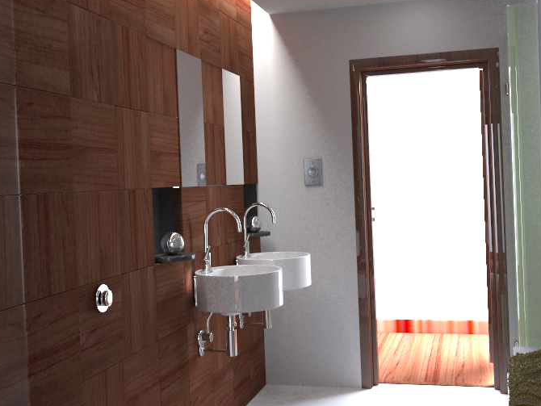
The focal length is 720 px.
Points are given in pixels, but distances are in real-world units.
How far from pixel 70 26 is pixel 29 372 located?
3.31 feet

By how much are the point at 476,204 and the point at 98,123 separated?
1.05 meters

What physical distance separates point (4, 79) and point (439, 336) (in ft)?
4.52

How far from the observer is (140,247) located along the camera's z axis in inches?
78.4

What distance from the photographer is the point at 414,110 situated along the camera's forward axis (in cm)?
178

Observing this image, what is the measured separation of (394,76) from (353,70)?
0.35ft

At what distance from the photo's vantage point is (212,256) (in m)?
1.94

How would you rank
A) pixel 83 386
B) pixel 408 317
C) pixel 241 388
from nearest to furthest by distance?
pixel 408 317 → pixel 241 388 → pixel 83 386

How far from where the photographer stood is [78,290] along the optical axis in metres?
2.05

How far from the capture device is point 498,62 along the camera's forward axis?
173 centimetres

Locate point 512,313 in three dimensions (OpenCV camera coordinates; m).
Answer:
(0.59, 0.27, 1.74)

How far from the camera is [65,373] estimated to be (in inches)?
81.5

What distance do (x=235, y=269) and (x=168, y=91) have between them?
517 millimetres

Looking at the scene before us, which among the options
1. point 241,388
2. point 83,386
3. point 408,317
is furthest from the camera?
point 83,386

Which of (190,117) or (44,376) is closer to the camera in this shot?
(190,117)

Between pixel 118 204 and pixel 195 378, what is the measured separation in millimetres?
526

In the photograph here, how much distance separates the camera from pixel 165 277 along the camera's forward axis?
1977 millimetres

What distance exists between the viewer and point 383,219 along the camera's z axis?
181 cm

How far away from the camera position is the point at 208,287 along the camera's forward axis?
6.38 ft

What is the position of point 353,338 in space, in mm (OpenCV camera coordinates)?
(213, 348, 1846)

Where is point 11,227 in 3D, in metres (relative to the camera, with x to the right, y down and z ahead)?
(-0.74, 0.07, 2.04)

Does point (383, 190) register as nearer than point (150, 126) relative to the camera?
Yes

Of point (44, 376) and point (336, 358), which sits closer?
point (336, 358)
